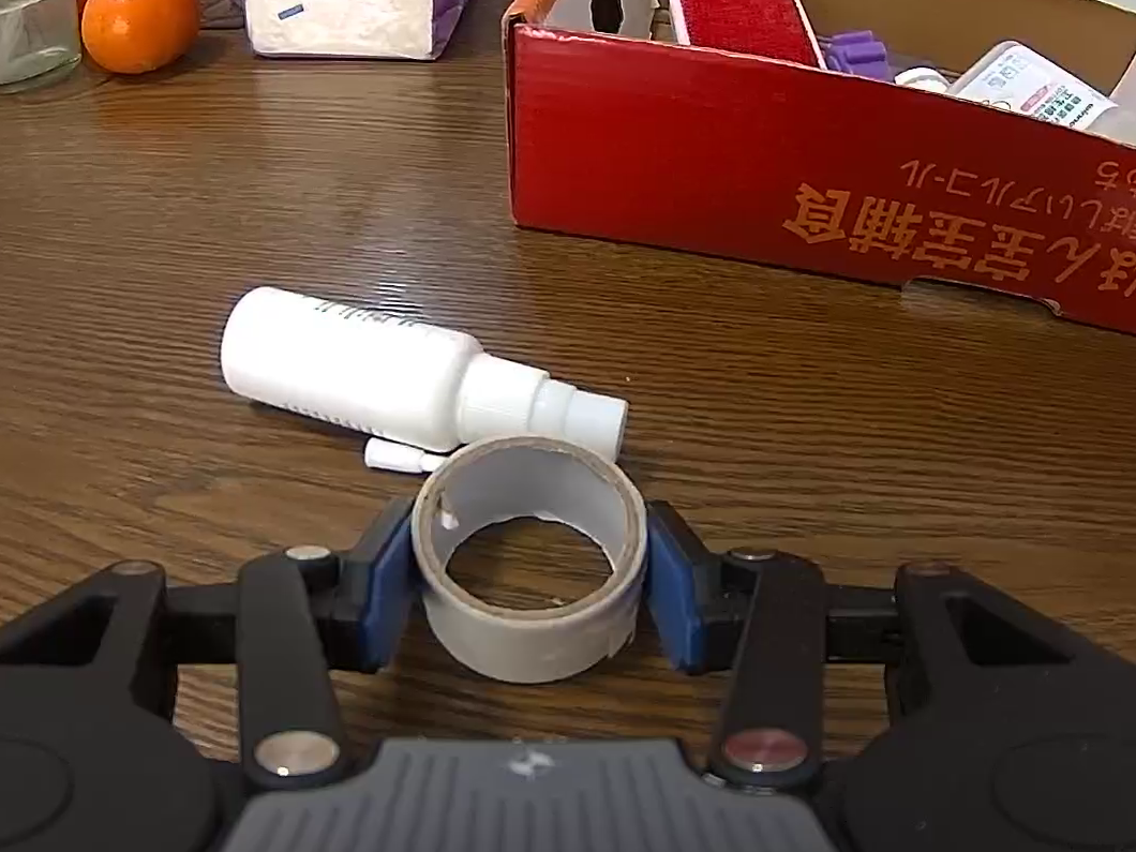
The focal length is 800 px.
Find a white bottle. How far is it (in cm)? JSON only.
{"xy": [408, 373], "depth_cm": 17.3}
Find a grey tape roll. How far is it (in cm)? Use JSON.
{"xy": [527, 554], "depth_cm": 16.7}
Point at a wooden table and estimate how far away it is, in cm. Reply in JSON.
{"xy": [110, 272], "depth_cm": 24.1}
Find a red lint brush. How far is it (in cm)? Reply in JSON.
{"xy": [741, 10], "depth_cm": 29.1}
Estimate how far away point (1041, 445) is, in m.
0.19
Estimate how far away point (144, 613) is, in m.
0.08
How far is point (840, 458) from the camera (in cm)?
19.0
